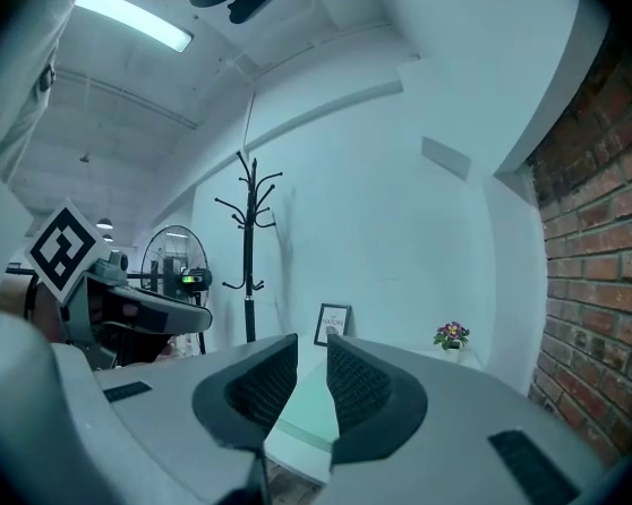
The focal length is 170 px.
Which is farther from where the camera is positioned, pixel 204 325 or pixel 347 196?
pixel 347 196

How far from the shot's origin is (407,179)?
703mm

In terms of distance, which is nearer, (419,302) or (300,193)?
(419,302)

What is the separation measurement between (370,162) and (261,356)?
934 millimetres

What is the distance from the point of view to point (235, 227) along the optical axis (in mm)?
1295

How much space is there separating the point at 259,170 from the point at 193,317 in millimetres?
1326

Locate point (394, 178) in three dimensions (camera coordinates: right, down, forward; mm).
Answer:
(371, -350, 732)

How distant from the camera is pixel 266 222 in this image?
111.0 centimetres

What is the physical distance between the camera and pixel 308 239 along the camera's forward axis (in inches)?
36.82

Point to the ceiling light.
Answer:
(133, 18)

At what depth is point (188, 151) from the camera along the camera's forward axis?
2.112 meters

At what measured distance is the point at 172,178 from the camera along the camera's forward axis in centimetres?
235.8

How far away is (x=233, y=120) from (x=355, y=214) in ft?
5.880

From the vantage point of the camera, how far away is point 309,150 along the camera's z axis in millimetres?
992

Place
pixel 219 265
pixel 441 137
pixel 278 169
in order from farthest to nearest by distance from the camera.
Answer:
pixel 219 265 → pixel 278 169 → pixel 441 137

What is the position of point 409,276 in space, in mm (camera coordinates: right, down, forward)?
(395, 103, 670)

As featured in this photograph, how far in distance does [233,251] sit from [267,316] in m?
0.589

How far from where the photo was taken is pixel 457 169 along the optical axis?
559 mm
